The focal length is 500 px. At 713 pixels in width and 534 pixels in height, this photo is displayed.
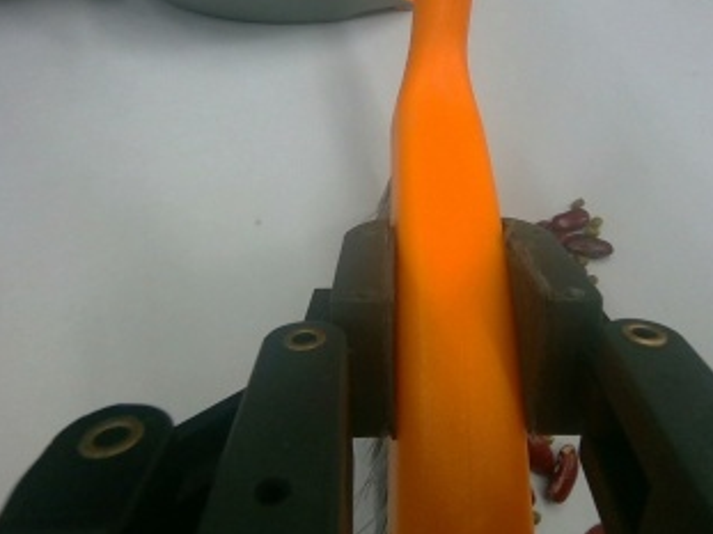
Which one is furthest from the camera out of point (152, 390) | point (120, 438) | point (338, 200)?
point (338, 200)

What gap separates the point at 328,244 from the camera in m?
0.186

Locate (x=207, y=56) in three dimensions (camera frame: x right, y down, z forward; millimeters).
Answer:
(-69, -99, 242)

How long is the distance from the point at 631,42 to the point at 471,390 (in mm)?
238

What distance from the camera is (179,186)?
0.203m

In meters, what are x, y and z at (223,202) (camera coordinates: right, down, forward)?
(-0.051, -0.025, 0.198)

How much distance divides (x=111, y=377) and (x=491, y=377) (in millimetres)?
132

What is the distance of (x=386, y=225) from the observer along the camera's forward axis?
104mm

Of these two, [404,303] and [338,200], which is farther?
[338,200]

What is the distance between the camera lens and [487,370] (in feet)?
0.268

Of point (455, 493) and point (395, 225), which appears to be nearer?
point (455, 493)

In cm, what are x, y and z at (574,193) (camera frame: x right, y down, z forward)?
(8.7, -2.9, 19.2)

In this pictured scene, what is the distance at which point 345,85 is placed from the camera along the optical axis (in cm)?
22.8

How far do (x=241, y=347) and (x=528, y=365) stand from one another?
111 mm

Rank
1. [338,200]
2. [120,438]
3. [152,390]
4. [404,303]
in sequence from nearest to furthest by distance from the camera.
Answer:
1. [120,438]
2. [404,303]
3. [152,390]
4. [338,200]

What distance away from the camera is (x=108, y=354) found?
0.170m

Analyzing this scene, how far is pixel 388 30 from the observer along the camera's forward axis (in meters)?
0.246

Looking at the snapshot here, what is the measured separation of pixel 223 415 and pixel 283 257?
0.114 metres

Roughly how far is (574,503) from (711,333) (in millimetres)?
78

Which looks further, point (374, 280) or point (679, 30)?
point (679, 30)

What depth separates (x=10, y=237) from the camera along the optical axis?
19.5 cm

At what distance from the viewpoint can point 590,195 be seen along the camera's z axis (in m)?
0.191
